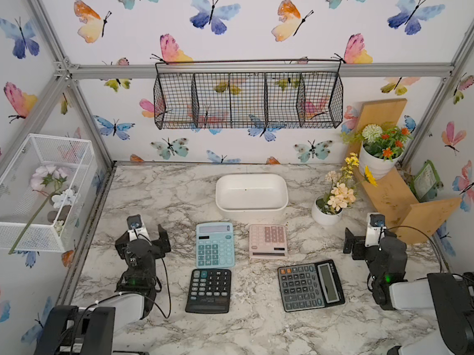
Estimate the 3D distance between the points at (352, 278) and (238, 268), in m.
0.342
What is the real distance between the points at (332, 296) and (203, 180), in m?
0.609
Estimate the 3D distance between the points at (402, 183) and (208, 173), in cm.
70.5
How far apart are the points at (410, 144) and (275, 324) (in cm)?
84.7
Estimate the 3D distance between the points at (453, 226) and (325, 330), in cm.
57.9
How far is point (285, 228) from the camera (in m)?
1.042
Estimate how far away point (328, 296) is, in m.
0.873
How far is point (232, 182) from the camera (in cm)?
109.8
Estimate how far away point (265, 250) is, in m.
0.969
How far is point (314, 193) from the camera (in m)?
1.142
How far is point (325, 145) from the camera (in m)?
1.190
